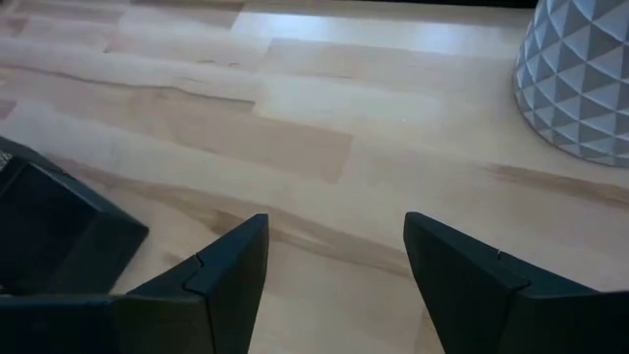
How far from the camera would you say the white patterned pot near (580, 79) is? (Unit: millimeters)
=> Looks like 161 mm.
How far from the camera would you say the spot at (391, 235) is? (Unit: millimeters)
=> Looks like 217 mm.
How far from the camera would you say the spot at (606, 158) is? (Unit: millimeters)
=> Looks like 190 mm.
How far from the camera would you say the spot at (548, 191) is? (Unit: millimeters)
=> Looks like 203 mm.
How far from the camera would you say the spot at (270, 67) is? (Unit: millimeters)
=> Looks like 303 mm.
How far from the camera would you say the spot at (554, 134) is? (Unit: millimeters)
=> Looks like 200 mm.
